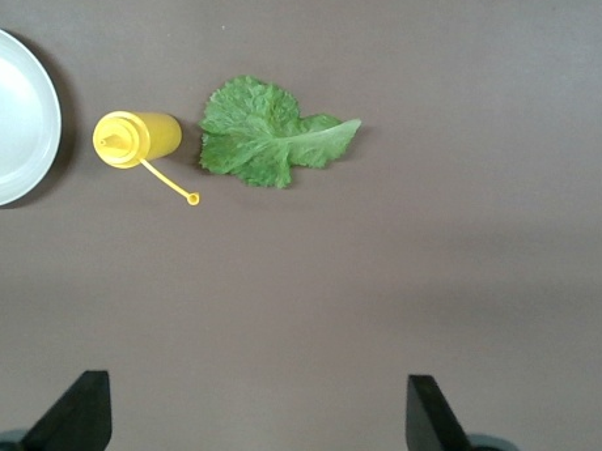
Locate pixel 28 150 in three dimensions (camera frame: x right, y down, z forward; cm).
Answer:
(-30.0, -8.2, 54.7)

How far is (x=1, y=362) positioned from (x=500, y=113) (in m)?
0.654

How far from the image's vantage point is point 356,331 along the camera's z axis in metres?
0.611

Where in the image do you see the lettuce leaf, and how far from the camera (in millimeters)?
(267, 135), 533 millimeters

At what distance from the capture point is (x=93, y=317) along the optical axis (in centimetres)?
60.1

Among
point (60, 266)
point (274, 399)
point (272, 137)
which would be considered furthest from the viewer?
point (274, 399)

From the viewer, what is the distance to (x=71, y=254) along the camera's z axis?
58.3 cm

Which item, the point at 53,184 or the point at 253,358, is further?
the point at 253,358

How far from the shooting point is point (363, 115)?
555 mm

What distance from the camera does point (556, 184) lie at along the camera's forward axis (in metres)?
0.576

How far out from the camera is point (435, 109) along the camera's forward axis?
21.82 inches

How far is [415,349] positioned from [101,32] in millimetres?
508

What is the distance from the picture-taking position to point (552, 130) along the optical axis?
0.562 metres

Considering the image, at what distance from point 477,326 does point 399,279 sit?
0.368 feet

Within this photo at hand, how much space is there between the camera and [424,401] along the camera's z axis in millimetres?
131

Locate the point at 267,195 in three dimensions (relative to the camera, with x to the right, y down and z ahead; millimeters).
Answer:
(-38, -34, 573)

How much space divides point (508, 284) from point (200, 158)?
0.384m
